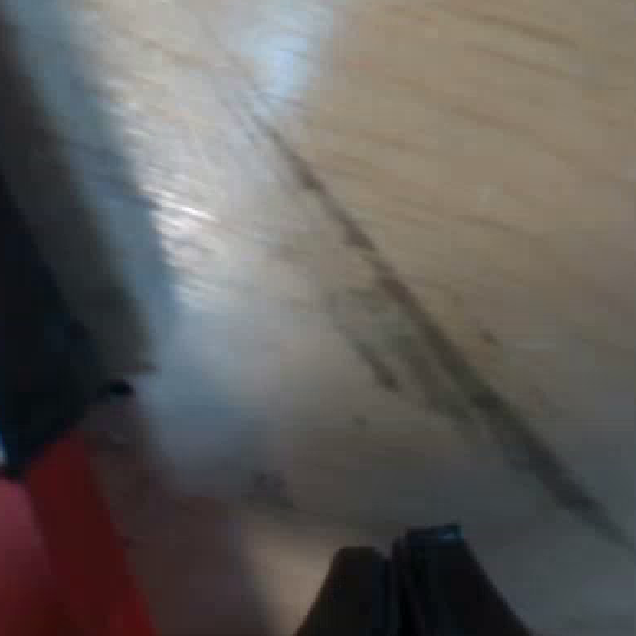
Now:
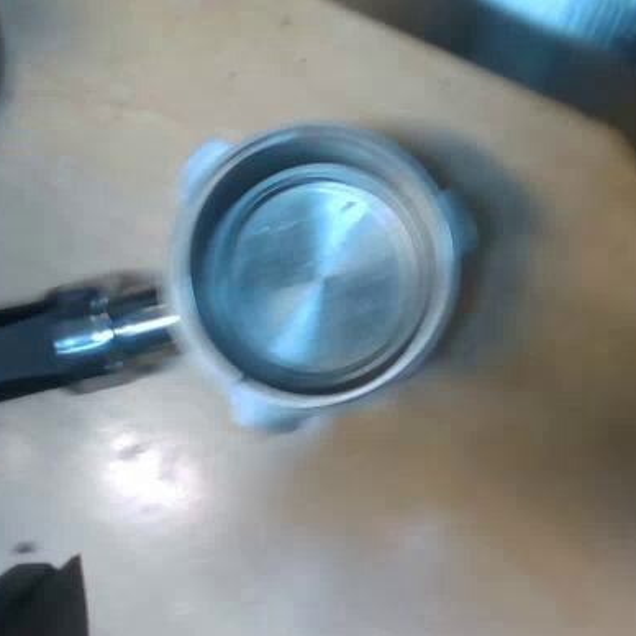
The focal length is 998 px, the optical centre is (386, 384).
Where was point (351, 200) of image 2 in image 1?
out of view
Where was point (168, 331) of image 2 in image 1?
out of view
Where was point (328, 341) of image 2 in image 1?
out of view
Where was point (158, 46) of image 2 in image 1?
out of view
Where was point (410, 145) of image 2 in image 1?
out of view
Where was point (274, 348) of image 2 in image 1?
out of view
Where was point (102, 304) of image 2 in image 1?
out of view
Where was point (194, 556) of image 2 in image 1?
out of view
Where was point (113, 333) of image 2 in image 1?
out of view
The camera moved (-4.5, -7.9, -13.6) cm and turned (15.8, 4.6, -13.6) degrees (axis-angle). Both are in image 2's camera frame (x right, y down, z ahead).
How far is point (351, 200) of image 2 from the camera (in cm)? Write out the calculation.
Match in image 1: out of view, so can't triangulate
Estimated depth: about 22.2 cm
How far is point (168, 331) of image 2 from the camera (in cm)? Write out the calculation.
Match in image 1: out of view, so can't triangulate
Estimated depth: about 23.4 cm
